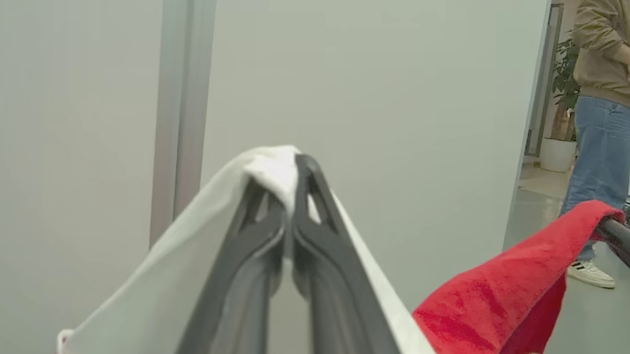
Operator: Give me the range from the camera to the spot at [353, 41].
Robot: 69.1cm.
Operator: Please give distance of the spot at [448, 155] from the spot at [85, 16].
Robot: 73.4cm.
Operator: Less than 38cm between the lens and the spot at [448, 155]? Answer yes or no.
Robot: No.
